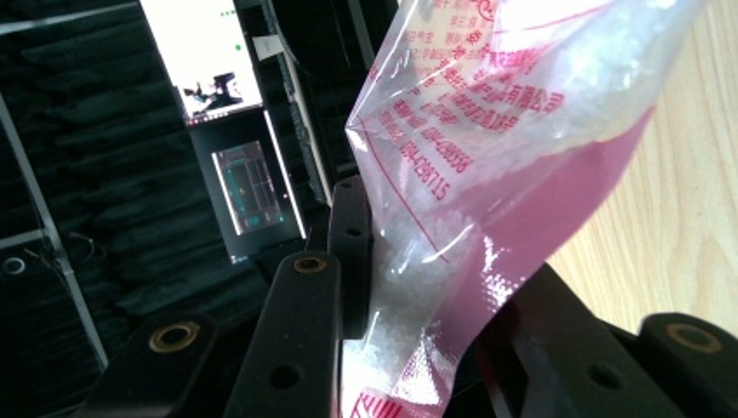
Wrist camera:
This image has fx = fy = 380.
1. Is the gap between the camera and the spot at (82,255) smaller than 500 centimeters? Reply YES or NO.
YES.
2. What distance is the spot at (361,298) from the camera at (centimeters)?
8.5 centimeters.
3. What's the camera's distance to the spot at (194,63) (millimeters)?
1623 millimeters.
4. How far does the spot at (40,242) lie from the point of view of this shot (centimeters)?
196.0 centimeters.
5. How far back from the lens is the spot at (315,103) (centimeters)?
133.5 centimeters.
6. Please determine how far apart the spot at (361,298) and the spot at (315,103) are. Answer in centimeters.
132.3 centimeters.
